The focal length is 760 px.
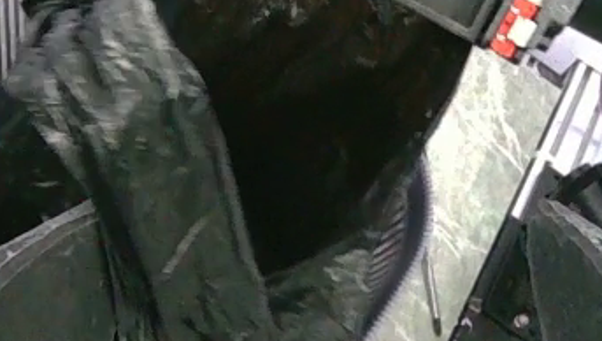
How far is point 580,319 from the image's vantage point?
0.11 m

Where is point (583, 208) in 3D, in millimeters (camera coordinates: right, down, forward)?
(239, 32, 626)

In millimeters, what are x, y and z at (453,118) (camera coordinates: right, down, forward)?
(165, -56, 799)

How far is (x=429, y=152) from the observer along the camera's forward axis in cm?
76.7

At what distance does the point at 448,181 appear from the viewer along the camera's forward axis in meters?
0.76

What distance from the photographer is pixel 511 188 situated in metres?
0.78

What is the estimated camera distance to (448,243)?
0.72 metres

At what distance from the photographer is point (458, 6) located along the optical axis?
0.862 feet

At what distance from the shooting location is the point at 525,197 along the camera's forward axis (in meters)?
0.78

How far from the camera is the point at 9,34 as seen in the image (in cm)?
40.7

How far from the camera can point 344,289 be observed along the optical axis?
0.22 meters
